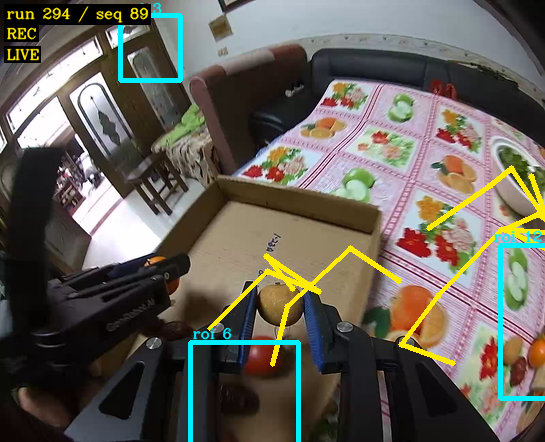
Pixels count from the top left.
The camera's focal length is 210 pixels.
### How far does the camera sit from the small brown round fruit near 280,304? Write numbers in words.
ten centimetres

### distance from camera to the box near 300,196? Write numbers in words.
twenty-one centimetres

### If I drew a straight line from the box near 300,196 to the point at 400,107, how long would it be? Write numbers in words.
thirty centimetres

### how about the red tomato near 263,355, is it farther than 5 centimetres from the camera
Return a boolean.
true

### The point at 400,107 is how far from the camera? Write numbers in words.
twenty-nine centimetres

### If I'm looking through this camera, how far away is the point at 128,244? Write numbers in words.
one hundred sixty-four centimetres

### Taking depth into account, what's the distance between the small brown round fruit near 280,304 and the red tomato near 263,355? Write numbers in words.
six centimetres

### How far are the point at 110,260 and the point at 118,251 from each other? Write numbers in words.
fourteen centimetres

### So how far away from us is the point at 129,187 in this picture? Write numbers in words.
two hundred thirty-five centimetres

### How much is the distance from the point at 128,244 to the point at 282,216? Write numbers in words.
two hundred two centimetres

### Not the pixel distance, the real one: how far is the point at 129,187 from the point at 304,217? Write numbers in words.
three hundred six centimetres

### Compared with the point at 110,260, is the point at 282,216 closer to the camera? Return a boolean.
true

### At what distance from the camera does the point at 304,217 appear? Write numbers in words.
twenty-three centimetres

